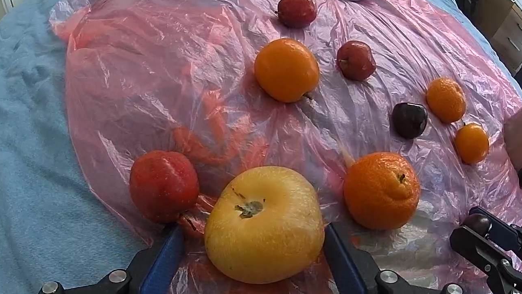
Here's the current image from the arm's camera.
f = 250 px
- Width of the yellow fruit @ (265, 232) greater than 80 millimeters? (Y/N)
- N.
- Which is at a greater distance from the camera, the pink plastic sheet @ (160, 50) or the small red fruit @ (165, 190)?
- The more distant is the pink plastic sheet.
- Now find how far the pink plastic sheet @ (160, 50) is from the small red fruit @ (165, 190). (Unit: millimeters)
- I'd say 95 millimeters.
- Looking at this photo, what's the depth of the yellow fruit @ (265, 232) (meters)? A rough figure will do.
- About 0.09 meters from the camera.
